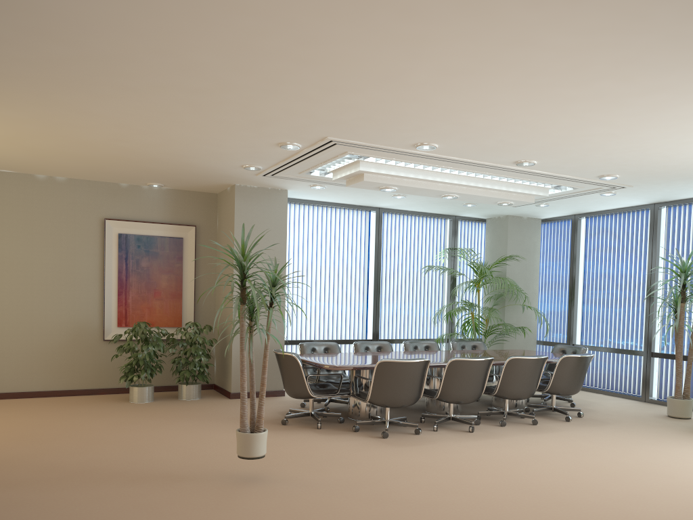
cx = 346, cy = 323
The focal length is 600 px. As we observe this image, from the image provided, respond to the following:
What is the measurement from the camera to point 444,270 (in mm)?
10220

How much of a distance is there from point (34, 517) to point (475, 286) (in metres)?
8.15

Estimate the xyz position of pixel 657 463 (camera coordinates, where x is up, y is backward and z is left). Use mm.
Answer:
(-1322, -5640, -2939)

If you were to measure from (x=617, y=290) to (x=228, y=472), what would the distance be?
295 inches

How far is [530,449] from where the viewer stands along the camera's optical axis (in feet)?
19.8

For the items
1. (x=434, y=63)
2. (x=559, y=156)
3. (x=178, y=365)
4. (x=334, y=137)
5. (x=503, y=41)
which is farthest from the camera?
(x=178, y=365)

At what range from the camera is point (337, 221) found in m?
9.98

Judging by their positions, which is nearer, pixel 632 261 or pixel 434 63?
pixel 434 63

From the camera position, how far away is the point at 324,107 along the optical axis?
4.90 meters

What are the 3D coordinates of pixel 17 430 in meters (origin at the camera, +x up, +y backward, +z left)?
(-1.13, -6.29, 3.46)

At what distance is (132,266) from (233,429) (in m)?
3.43

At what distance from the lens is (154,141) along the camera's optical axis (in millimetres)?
6161

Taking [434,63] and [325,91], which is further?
[325,91]

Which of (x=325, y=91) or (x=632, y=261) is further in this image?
(x=632, y=261)

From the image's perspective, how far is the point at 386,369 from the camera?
247 inches

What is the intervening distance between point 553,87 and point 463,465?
10.5ft

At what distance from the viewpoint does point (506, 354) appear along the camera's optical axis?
8381mm

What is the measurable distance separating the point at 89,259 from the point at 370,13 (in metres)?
6.44

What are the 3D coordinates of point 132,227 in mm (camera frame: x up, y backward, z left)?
(1387, -8656, 3097)

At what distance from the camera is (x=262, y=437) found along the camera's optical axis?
4.72 m

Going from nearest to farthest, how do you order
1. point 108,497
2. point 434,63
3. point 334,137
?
point 434,63, point 108,497, point 334,137

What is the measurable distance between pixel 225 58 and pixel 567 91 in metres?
2.46

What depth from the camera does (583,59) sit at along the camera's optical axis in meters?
3.81
